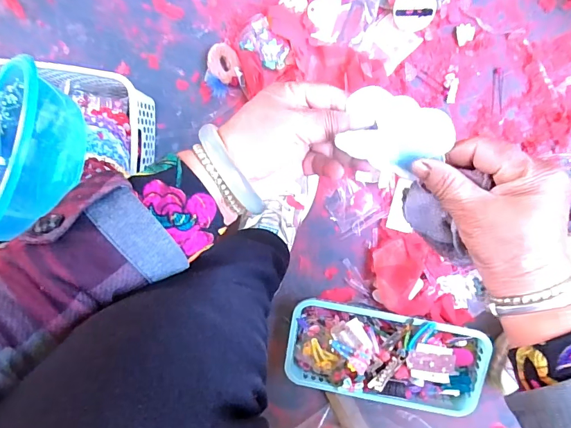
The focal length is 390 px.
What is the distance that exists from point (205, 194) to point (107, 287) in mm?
82

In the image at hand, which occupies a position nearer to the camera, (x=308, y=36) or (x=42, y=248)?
(x=42, y=248)

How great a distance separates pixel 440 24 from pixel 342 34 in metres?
0.127

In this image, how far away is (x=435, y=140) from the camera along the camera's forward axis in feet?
0.860

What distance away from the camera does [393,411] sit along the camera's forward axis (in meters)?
0.599

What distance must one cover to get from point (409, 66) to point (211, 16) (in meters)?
0.279

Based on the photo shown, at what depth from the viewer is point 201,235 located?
27.7 cm

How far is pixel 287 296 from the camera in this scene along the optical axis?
594 mm

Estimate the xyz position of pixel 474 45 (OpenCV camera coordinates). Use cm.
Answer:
(24.7, -22.1, 51.2)

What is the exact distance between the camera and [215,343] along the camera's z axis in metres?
0.210

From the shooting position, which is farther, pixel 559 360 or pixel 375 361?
pixel 375 361

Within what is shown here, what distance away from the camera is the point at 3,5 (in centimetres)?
56.6

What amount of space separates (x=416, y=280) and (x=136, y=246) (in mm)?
407

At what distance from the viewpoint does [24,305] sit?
8.91 inches

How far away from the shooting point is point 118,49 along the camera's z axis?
22.25 inches

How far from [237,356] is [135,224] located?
0.102 m

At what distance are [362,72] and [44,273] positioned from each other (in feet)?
1.392

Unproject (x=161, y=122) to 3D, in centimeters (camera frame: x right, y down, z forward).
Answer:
(-18.3, -13.5, 57.6)

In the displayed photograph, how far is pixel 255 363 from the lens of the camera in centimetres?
24.3

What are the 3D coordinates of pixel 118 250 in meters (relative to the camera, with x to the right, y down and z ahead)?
(-0.102, 0.022, 0.239)

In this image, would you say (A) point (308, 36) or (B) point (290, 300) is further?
(B) point (290, 300)
